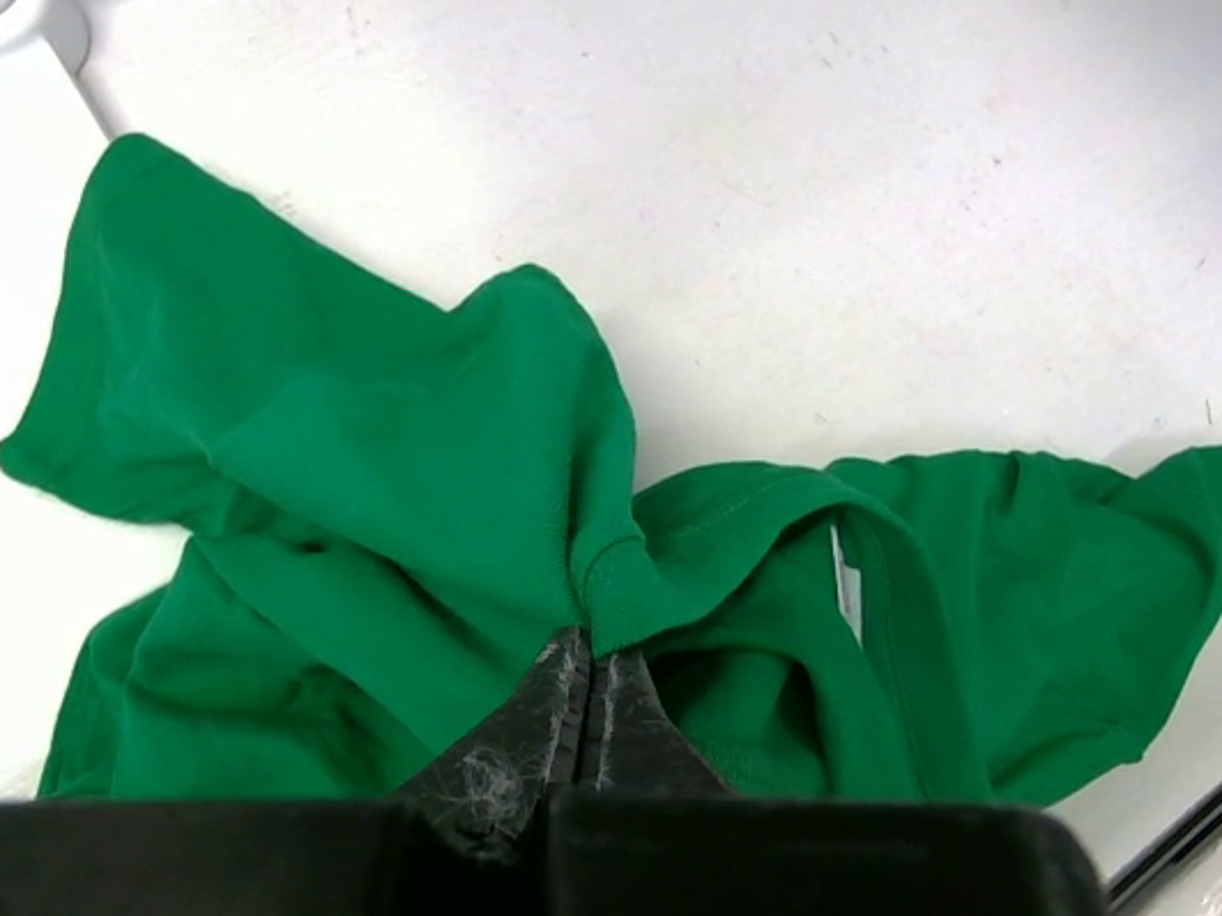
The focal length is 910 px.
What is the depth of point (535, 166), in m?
0.359
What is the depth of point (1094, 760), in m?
0.301
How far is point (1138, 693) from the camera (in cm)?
30.7
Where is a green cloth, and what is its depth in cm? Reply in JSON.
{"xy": [394, 472], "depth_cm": 25.5}
